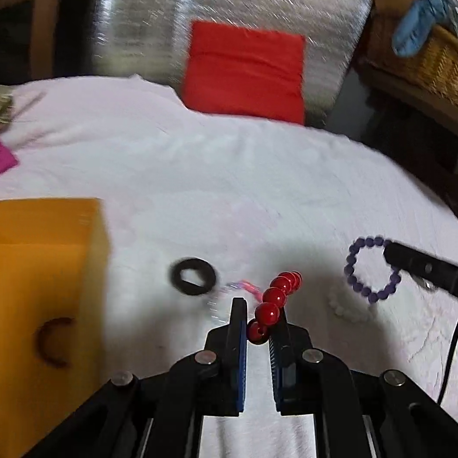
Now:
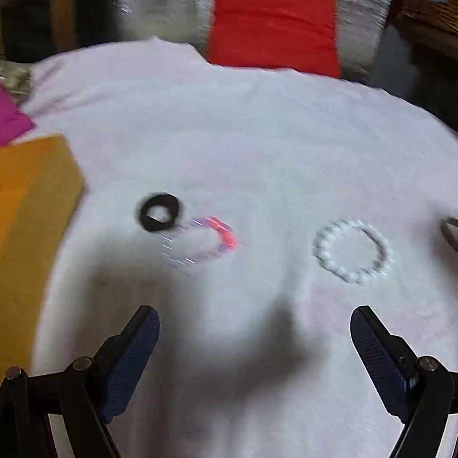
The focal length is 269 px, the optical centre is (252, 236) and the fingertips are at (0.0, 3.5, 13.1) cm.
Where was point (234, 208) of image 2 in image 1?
[257, 271]
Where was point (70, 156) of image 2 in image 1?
[102, 221]
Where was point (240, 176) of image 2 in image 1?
[254, 239]
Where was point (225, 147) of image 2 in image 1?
[233, 209]
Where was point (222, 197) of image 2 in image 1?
[245, 261]
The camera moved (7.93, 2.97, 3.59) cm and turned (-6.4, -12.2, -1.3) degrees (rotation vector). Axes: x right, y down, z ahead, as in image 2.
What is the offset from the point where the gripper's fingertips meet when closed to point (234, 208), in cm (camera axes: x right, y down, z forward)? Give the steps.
Same point in image 1: (257, 271)
Lens distortion: small
With the camera's turn undone = (257, 271) rotated by (6.4, 12.2, 1.3) degrees = (315, 242)
Parallax in x = 315 − 234 = 81 px
Pixels from centre = 315 − 252 = 63 px
Depth = (focal length × move right − pixels from centre × move ahead) / parallax = (269 × 7.93 − 63 × 3.59) / 81 = (2133.17 − 226.17) / 81 = 1907 / 81 = 23.5 cm
Right of the camera = (x − centre x) × depth / focal length = (234 − 252) × 23.5 / 269 = -1.6 cm
Down from the camera = (y − centre y) × depth / focal length = (208 − 236) × 23.5 / 269 = -2.4 cm
Offset = (right, down, depth) − fingertips = (-1.6, -2.4, 23.5) − (0.0, 3.5, 13.1) = (-1.6, -5.9, 10.4) cm
Would the fingertips close on that exact spot? no
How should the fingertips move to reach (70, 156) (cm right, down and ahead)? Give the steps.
Same point in image 1: (102, 221)
Lens distortion: too large to triangulate
Depth by eye ≈ 18.9 cm
Right of the camera ≈ -16.1 cm
Down from the camera ≈ -7.1 cm
Offset = (right, down, depth) − fingertips = (-16.1, -7.1, 18.9) − (0.0, 3.5, 13.1) = (-16.1, -10.6, 5.8) cm
Would the fingertips close on that exact spot? no
